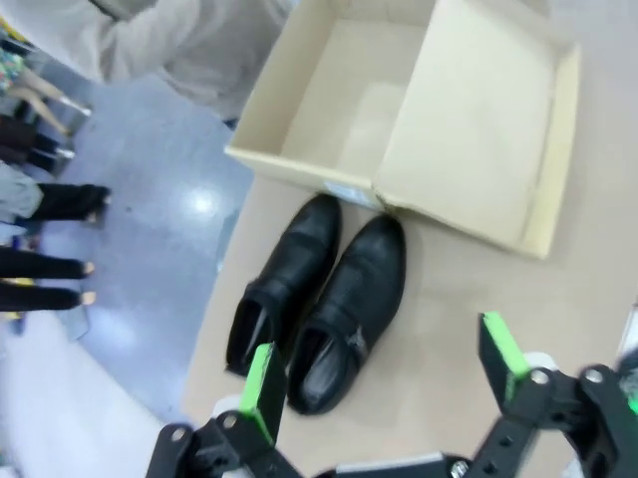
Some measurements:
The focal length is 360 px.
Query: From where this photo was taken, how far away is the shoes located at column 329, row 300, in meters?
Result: 0.413 m
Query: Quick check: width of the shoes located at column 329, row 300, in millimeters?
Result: 87 mm
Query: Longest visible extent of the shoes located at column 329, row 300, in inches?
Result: 10.2 in
